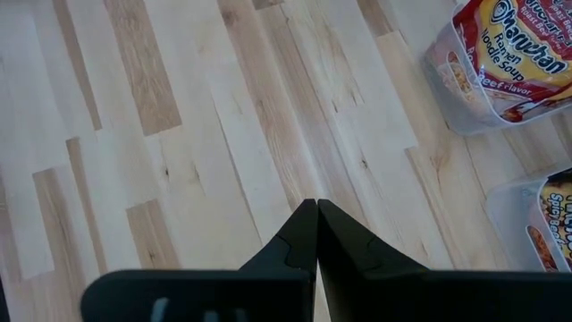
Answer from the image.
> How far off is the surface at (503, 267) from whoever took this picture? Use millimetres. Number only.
334
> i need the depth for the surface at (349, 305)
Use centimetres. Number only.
6.5
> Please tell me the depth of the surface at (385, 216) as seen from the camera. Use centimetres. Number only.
33.8
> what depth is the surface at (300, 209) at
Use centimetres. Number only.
9.5
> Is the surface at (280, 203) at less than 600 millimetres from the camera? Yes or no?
yes
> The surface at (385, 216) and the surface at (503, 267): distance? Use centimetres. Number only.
15.0
